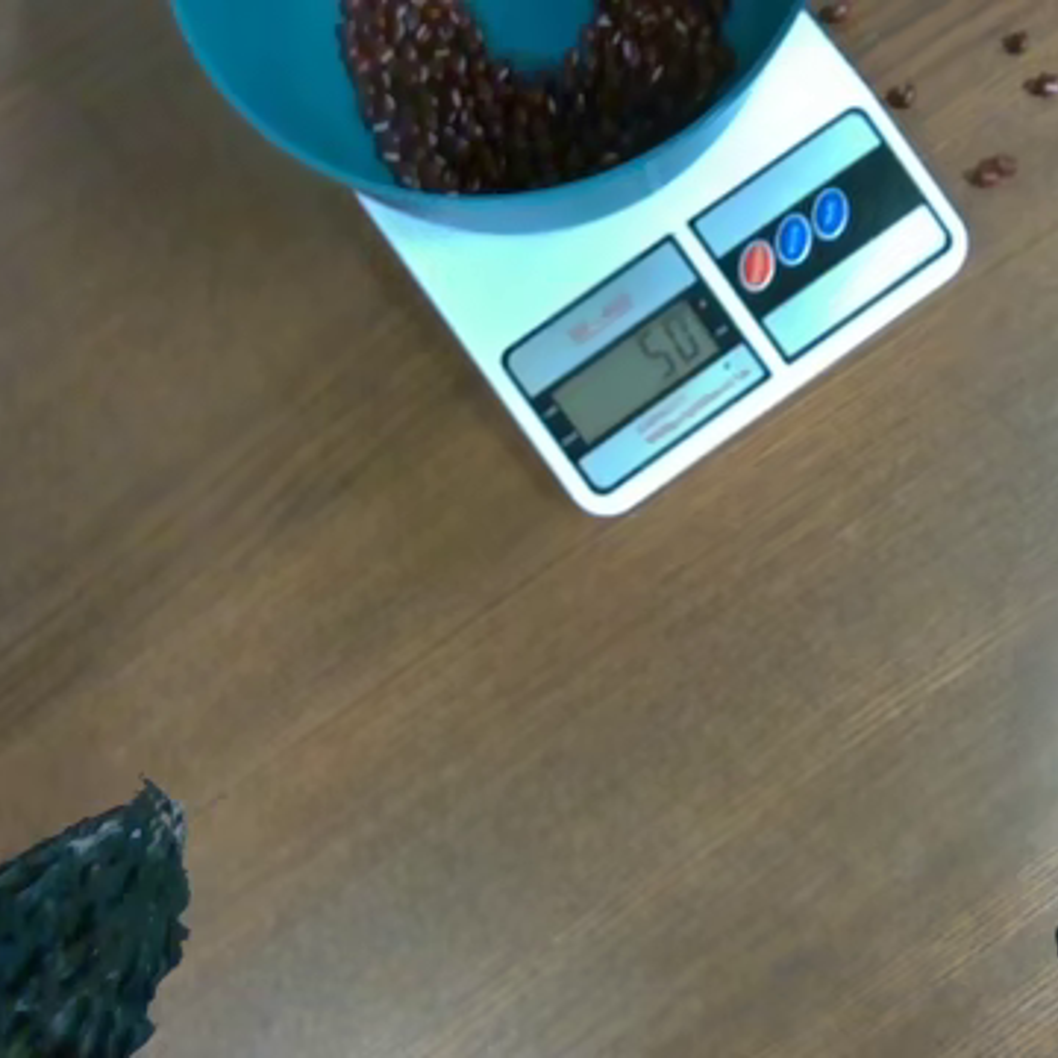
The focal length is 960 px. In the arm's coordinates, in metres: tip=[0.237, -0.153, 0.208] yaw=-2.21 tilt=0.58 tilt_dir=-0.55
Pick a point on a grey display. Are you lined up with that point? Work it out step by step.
Grey display: pixel (648, 360)
Going straight down, the gripper lands at: (673, 713)
Offset right in the picture ≈ -0.009 m
Offset up in the picture ≈ 0.112 m
Picture right, in the arm's axes = (cos(yaw), sin(yaw)) = (cos(-2.21), sin(-2.21)) = (-0.597, -0.803)
Picture up, in the arm's axes = (-sin(yaw), cos(yaw)) = (0.803, -0.597)
Move = offset right × picture right + offset up × picture up = -0.009 × (-0.597, -0.803) + 0.112 × (0.803, -0.597) = (0.095, -0.060) m
Target = tip + move = (0.237, -0.153) + (0.095, -0.060) = (0.332, -0.213) m
Length of the move = √(0.095² + (-0.060)²) = 0.112 m
Lined up (within 0.02 m)? 0.112 ≥ 0.02, so no
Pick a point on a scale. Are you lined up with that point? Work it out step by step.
Scale: pixel (880, 280)
Going straight down, the gripper lands at: (673, 713)
Offset right in the picture ≈ 0.065 m
Offset up in the picture ≈ 0.138 m
Picture right, in the arm's axes = (cos(yaw), sin(yaw)) = (cos(-2.21), sin(-2.21)) = (-0.597, -0.803)
Picture up, in the arm's axes = (-sin(yaw), cos(yaw)) = (0.803, -0.597)
Move = offset right × picture right + offset up × picture up = 0.065 × (-0.597, -0.803) + 0.138 × (0.803, -0.597) = (0.072, -0.135) m
Target = tip + move = (0.237, -0.153) + (0.072, -0.135) = (0.309, -0.288) m
Length of the move = √(0.072² + (-0.135)²) = 0.153 m
Lined up (within 0.02 m)? 0.153 ≥ 0.02, so no
